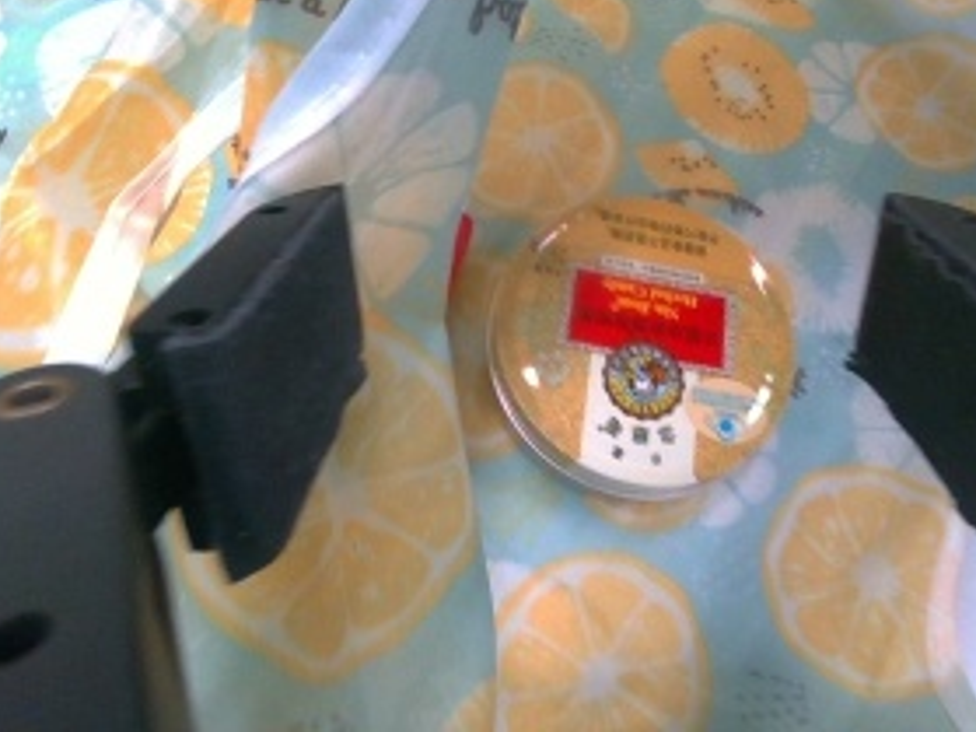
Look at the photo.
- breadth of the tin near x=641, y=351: 6.9 cm
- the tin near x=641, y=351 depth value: 16.9 cm
